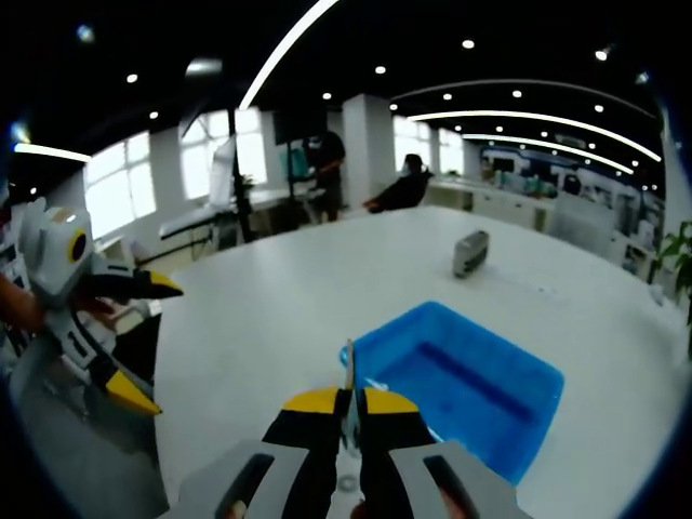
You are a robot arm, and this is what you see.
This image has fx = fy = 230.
**Question:** Let me know the depth of the spot at pixel x=319, y=268.
**Answer:** 45.8 cm.

**Question:** Which sits closer to the camera, the spot at pixel x=451, y=228 or the spot at pixel x=496, y=135, in this frame?
**Answer:** It's the spot at pixel x=451, y=228.

**Question:** What's the z-distance of the spot at pixel x=509, y=221 from the camera?
**Answer:** I'd say 187.1 cm.

**Question:** At what distance from the camera does the spot at pixel x=417, y=285 appear?
**Answer:** 37.4 cm, roughly.

**Question:** Depth of the spot at pixel x=486, y=196 from the viewer?
**Answer:** Roughly 203.0 cm.

